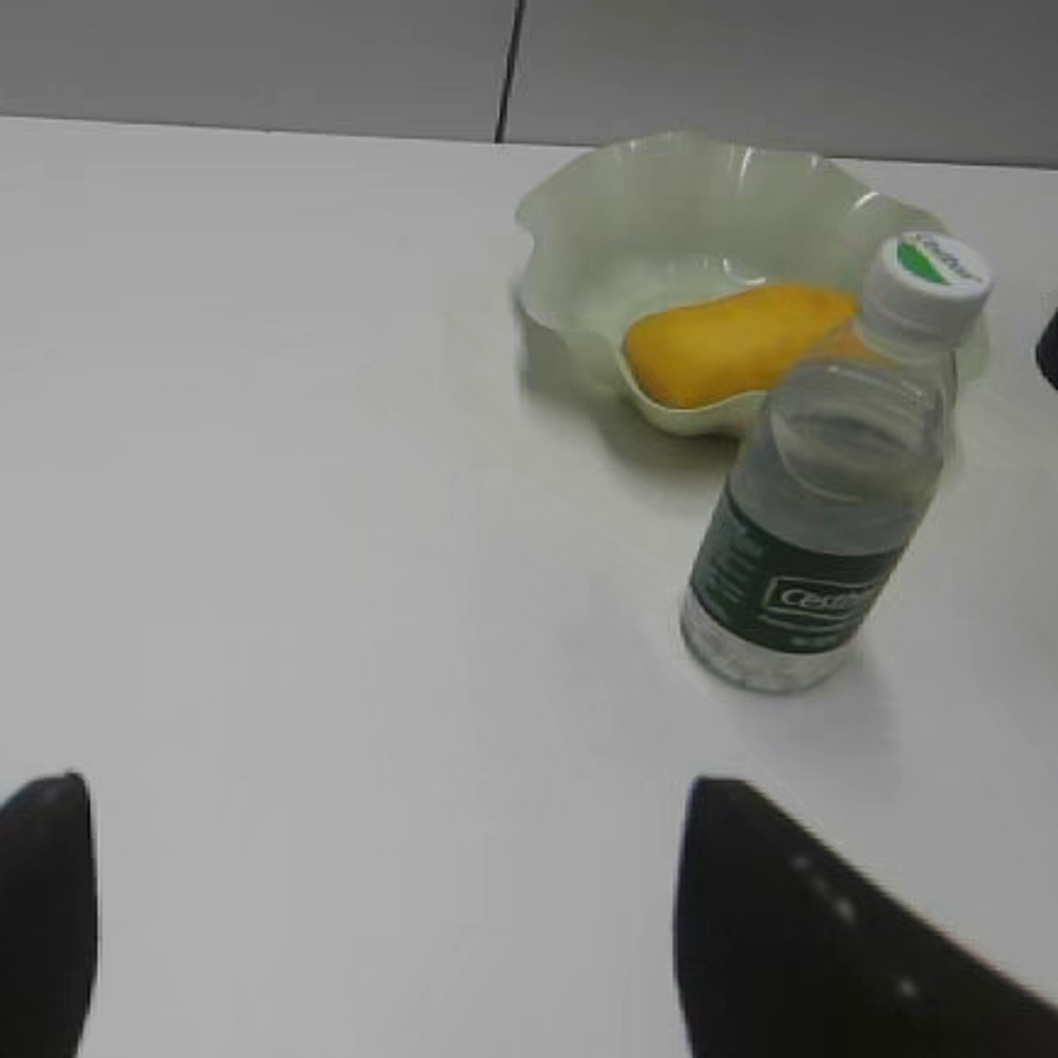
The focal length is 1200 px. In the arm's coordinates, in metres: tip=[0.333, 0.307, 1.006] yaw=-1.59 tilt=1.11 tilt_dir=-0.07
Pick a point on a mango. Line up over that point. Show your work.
Mango: pixel (693, 354)
Spot straight below the gripper: below the image
Gap right in the image ≈ 0.155 m
Gap up in the image ≈ 0.342 m
Image right, in the arm's axes = (cos(yaw), sin(yaw)) = (cos(-1.59), sin(-1.59)) = (-0.019, -1.000)
Image up, in the arm's axes = (-sin(yaw), cos(yaw)) = (1.000, -0.019)
Move = gap right × image right + gap up × image up = 0.155 × (-0.019, -1.000) + 0.342 × (1.000, -0.019) = (0.339, -0.161) m
Target = tip + move = (0.333, 0.307) + (0.339, -0.161) = (0.672, 0.146) m
Length of the move = √(0.339² + (-0.161)²) = 0.375 m
Lined up before moving (within 0.02 m)? 0.375 ≥ 0.02, so no
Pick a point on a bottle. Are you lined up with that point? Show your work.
Bottle: pixel (834, 474)
Spot straight below the gripper: below the image
Gap right in the image ≈ 0.154 m
Gap up in the image ≈ 0.205 m
Image right, in the arm's axes = (cos(yaw), sin(yaw)) = (cos(-1.59), sin(-1.59)) = (-0.019, -1.000)
Image up, in the arm's axes = (-sin(yaw), cos(yaw)) = (1.000, -0.019)
Move = gap right × image right + gap up × image up = 0.154 × (-0.019, -1.000) + 0.205 × (1.000, -0.019) = (0.202, -0.158) m
Target = tip + move = (0.333, 0.307) + (0.202, -0.158) = (0.535, 0.149) m
Length of the move = √(0.202² + (-0.158)²) = 0.256 m
Lined up (within 0.02 m)? 0.256 ≥ 0.02, so no
